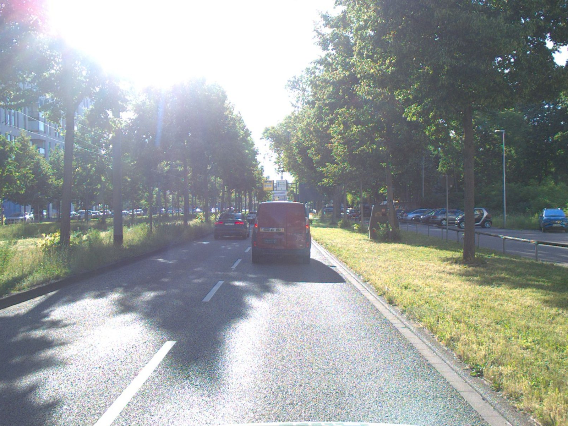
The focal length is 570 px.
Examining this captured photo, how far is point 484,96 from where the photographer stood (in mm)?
12746

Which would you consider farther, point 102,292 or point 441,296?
point 102,292

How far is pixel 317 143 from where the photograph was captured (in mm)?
46967

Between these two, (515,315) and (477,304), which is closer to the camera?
(515,315)

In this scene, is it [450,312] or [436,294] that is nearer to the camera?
[450,312]

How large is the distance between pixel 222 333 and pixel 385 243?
1885cm

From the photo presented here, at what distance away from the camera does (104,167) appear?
174 ft

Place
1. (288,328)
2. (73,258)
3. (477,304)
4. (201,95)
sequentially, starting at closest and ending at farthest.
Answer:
1. (288,328)
2. (477,304)
3. (73,258)
4. (201,95)

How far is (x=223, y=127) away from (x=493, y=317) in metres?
25.8

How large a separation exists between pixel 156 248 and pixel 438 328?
49.7 feet

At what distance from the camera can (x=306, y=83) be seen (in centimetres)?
2540

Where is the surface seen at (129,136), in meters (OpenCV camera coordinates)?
(-6.85, -3.25, 25.53)

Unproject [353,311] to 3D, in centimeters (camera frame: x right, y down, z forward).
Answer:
(109, 148, 905)

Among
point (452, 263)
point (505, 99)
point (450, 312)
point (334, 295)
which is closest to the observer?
point (450, 312)

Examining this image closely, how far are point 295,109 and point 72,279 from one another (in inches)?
2666

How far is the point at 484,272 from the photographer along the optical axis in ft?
45.1

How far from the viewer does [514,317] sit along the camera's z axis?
7846 millimetres

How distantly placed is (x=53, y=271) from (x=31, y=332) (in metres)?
4.20

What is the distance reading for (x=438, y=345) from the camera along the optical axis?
6653 mm

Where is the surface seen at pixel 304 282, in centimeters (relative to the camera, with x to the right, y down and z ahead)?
(45, 146, 1261)

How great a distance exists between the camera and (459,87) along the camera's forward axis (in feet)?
42.0

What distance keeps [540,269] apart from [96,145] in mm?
46725

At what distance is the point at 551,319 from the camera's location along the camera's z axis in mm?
7785
